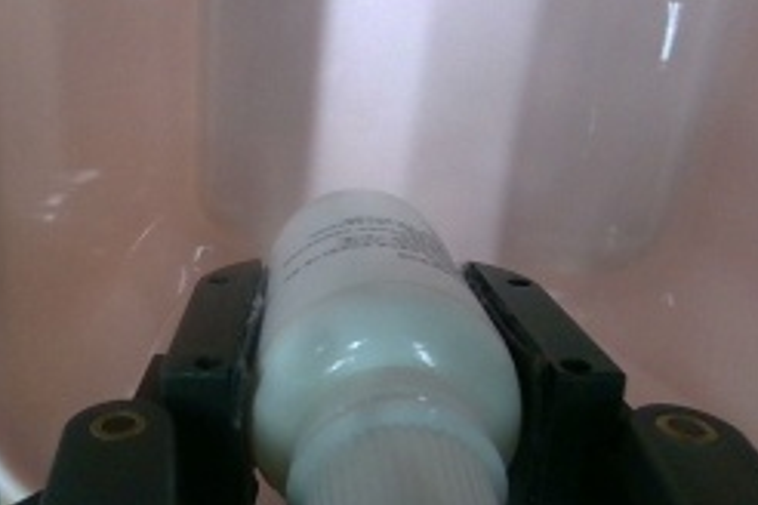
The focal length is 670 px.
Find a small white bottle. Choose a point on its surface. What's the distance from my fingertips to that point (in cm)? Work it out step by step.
Where the fingertips would meet: pixel (347, 328), depth ≈ 11.2 cm
Small white bottle: pixel (383, 435), depth ≈ 6.6 cm
Forward = object depth − fingertip depth = 6.6 − 11.2 = -4.6 cm
Right of the fingertips ≈ 0.0 cm
Down from the fingertips ≈ 0.8 cm
Distance = √(forward² + right² + down²) = √((-4.6)² + 0.0² + 0.8²) = 4.7 cm
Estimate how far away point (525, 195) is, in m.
0.200
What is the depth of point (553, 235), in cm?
20.4
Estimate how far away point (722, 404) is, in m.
0.179
